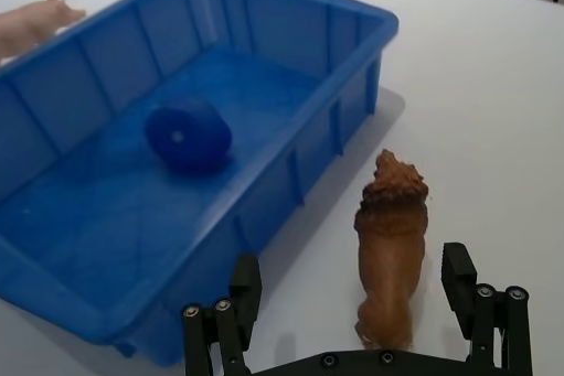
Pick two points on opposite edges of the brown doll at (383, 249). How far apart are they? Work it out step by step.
True span ≈ 2.9 cm
Edge pixels: (359, 249), (424, 249)
Span in pixels = 424 - 359 = 65 px
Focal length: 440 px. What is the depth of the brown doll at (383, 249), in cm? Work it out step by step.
Distance = focal length × true span / span in pixels = 440 × 2.9 / 65 = 19.6 cm
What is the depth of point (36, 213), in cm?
25.9
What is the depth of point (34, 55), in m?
0.251
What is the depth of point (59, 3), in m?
0.348
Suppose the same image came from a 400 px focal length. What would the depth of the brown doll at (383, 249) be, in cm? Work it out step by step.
Distance = focal length × true span / span in pixels = 400 × 2.9 / 65 = 17.8 cm
